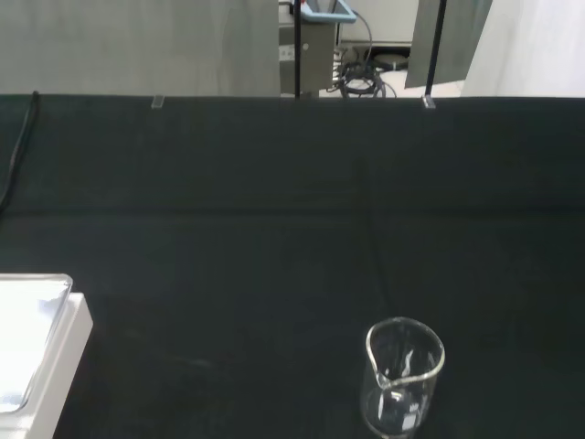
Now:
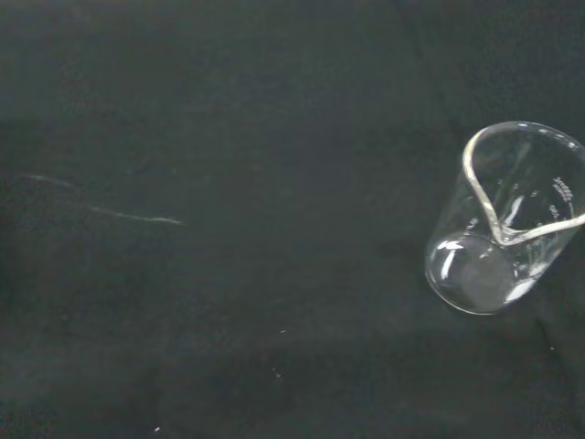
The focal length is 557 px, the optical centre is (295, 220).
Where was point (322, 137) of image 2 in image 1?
[310, 314]
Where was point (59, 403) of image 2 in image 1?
out of view
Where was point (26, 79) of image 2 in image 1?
[140, 268]
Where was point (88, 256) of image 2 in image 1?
[163, 377]
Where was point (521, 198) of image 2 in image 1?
[414, 361]
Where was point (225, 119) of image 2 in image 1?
[252, 299]
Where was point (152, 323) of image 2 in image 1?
[194, 419]
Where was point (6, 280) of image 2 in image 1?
[116, 387]
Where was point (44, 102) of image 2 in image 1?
[148, 283]
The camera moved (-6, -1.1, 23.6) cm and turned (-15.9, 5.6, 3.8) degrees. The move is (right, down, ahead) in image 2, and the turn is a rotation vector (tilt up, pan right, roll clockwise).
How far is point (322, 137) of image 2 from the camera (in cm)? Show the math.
In image 1: (310, 314)
Lens distortion: small
With the camera's turn undone = (310, 314) rotated by (15.9, -5.6, -3.8) degrees = (256, 159)
Disparity in x = 256 − 322 = -66 px
Pixels from centre = 256 − 295 = -39 px
Depth = (focal length × move right − pixels from centre × move ahead) ÷ disparity = (557 × (-6) − (-39) × 23.6) ÷ (-66) = (-3342 − (-920.4)) ÷ (-66) = -2421.6 ÷ (-66) = 36.7 cm
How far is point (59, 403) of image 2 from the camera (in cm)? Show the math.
In image 1: out of view, so can't triangulate
Depth by eye ≈ 27.0 cm
